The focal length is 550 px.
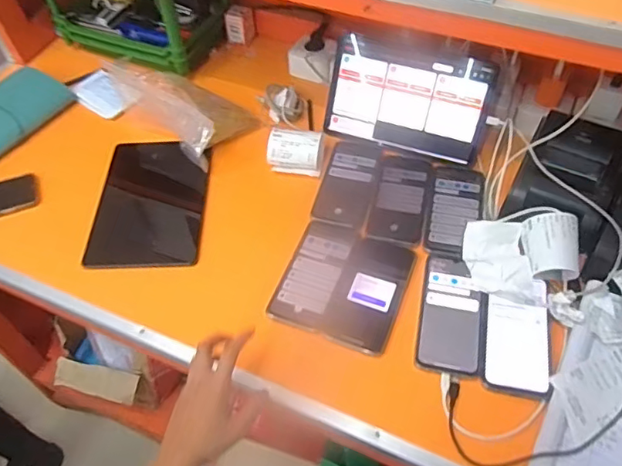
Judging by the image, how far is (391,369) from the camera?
683 millimetres

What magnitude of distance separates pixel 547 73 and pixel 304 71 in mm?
420

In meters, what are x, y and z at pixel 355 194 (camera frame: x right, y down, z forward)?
(0.068, -0.059, 0.843)

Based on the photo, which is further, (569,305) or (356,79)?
(356,79)

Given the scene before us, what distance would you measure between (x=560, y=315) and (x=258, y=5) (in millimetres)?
786

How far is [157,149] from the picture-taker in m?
1.065

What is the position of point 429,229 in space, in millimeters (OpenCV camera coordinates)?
(173, -5, 803)

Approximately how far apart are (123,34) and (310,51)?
352 millimetres

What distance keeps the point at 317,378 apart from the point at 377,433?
99 millimetres

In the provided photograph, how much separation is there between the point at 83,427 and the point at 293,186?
126.9cm

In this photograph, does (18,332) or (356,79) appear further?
(18,332)

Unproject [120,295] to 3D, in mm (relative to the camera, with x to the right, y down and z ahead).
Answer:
(-291, 95, 839)

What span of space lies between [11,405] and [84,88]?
1212mm

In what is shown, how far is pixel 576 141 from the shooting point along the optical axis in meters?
0.774

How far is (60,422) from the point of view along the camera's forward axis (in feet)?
5.720

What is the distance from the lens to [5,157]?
3.054ft

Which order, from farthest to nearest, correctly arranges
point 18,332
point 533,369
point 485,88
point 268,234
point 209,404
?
point 18,332
point 268,234
point 485,88
point 533,369
point 209,404

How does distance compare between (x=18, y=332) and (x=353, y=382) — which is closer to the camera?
(x=353, y=382)

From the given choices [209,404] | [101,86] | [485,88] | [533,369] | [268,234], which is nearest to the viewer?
[209,404]

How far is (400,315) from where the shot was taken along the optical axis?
28.45 inches

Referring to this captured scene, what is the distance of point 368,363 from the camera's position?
690mm

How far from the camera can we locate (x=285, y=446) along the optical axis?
119.8cm

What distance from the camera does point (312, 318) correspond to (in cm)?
72.2
